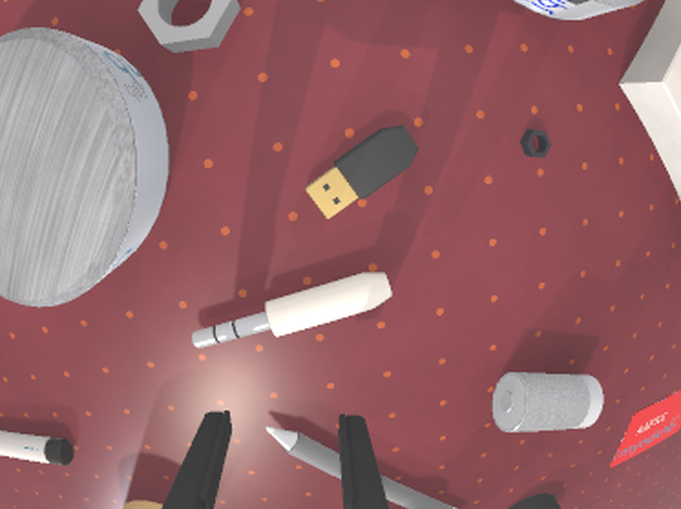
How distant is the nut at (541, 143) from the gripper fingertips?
The distance separating the nut at (541, 143) from the fingertips is 13.2 cm.
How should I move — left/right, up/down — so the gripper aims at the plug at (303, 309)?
Pointing the fingers straight at the plug at (303, 309) calls for a shift of 0.6 cm right and 3.3 cm up.
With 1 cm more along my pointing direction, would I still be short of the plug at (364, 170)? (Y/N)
Y
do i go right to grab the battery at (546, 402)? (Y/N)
Y
